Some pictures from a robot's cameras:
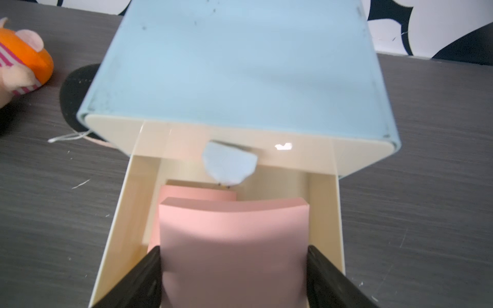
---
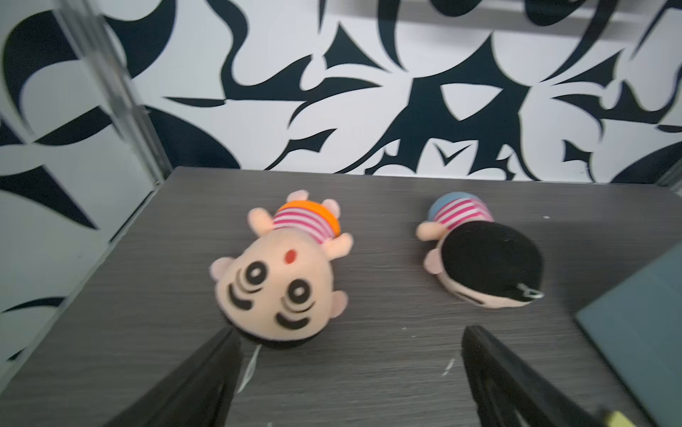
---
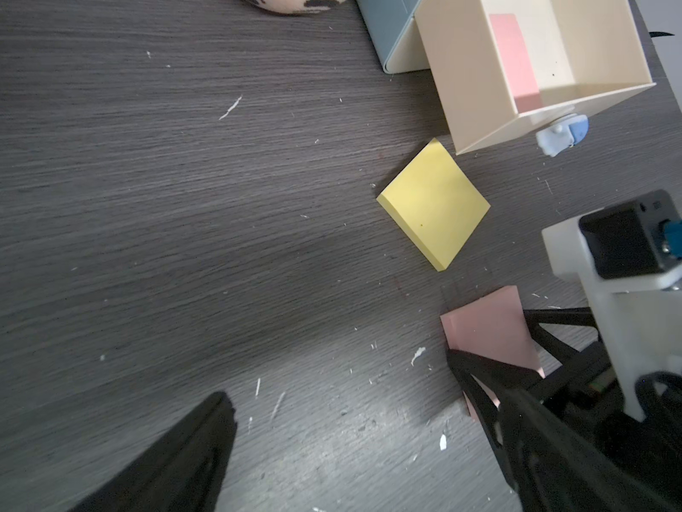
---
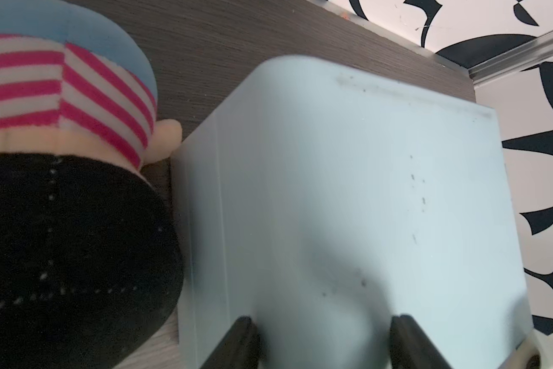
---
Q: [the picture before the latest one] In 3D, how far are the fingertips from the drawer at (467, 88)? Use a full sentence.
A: The distance separating the drawer at (467, 88) from the fingertips is 7.0in.
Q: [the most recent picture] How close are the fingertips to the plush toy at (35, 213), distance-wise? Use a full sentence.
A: From the end effector fingertips to the plush toy at (35, 213) it is 4.1in.
